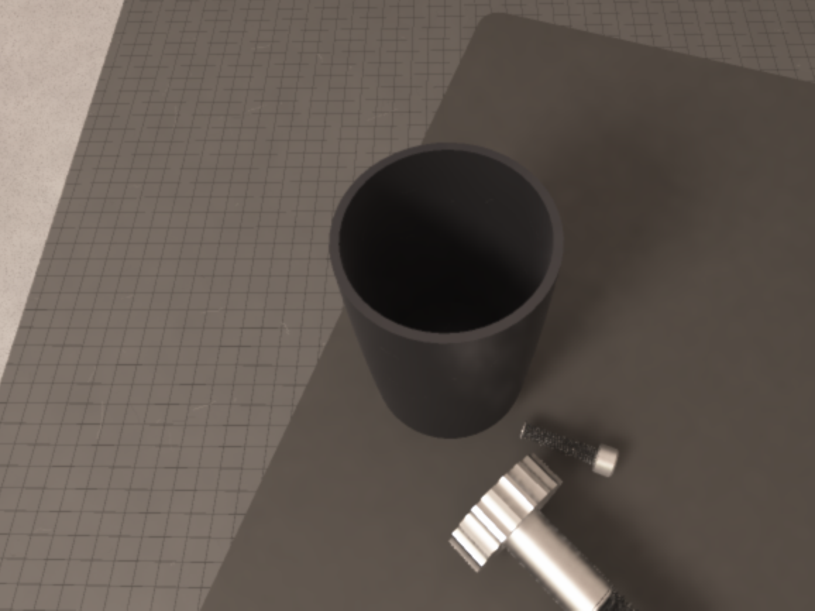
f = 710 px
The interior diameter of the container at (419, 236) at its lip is 7.0 cm.
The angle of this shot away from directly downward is 26 degrees.
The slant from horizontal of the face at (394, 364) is 89 degrees.
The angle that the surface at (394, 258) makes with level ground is 88 degrees.
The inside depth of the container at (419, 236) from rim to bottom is 11.4 cm.
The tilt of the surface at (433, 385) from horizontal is 89 degrees.
